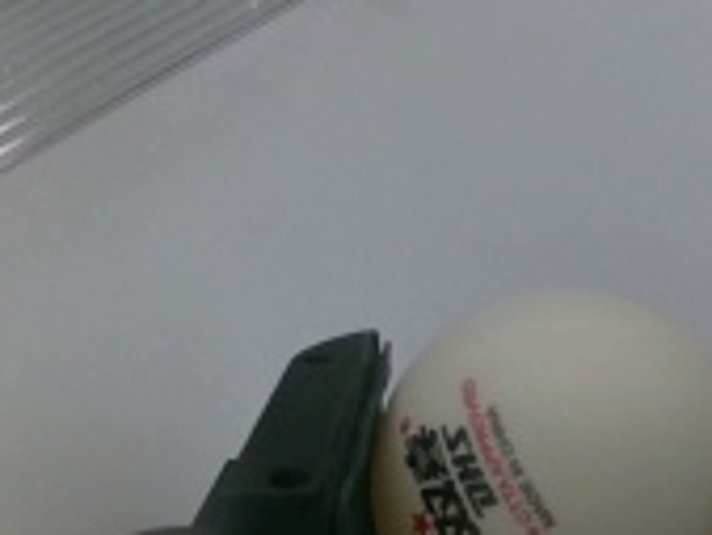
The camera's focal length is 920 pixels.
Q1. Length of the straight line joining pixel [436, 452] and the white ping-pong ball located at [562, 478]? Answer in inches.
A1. It comes to 0.5 in.

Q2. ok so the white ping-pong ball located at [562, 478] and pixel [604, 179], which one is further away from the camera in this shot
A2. Probably pixel [604, 179].

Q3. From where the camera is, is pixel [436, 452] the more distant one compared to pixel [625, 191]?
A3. no

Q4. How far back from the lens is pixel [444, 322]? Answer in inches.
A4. Maybe 9.4 in.

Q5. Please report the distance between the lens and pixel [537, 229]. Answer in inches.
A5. About 10.2 in.

